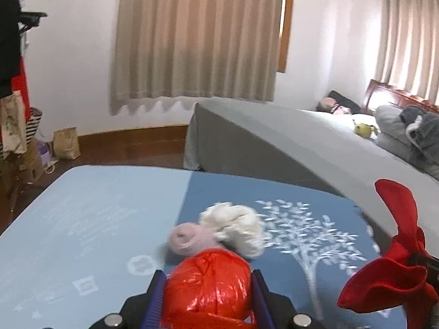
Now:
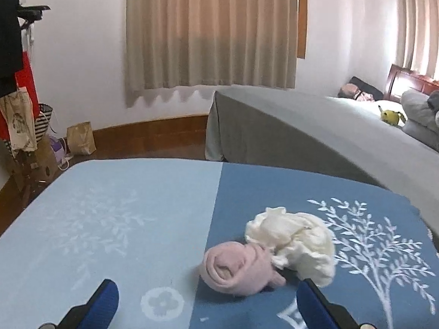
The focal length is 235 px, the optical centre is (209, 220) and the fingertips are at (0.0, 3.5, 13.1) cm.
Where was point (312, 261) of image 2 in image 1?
[242, 237]
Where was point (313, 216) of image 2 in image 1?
[245, 207]
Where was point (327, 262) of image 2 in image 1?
[254, 238]
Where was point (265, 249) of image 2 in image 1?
[210, 228]
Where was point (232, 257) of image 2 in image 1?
[188, 230]
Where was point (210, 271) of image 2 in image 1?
[173, 239]
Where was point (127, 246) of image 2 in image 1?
[117, 229]
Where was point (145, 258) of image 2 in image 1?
[131, 237]
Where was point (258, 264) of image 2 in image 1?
[204, 236]
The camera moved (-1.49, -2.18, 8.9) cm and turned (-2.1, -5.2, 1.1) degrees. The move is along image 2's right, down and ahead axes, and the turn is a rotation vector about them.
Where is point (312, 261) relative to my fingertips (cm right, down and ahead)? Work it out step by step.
Same point in image 1: (242, 237)
Lens distortion: too large to triangulate
Estimated depth ~ 15.5 cm
Right of the camera ~ 7.4 cm
Down from the camera ~ 3.0 cm
From the fingertips = (right, down, depth) - fingertips = (7.4, 3.0, 15.5) - (0.0, 3.5, 13.1) = (7.4, -0.5, 2.4) cm
If I closed now, would that point be between the fingertips? no
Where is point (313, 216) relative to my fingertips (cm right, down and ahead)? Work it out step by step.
Same point in image 1: (245, 207)
Lens distortion: too large to triangulate
Estimated depth ~ 16.8 cm
Right of the camera ~ 8.0 cm
Down from the camera ~ -0.3 cm
From the fingertips = (right, down, depth) - fingertips = (8.0, -0.3, 16.8) - (0.0, 3.5, 13.1) = (8.0, -3.8, 3.7) cm
If I closed now, would that point be between the fingertips? no
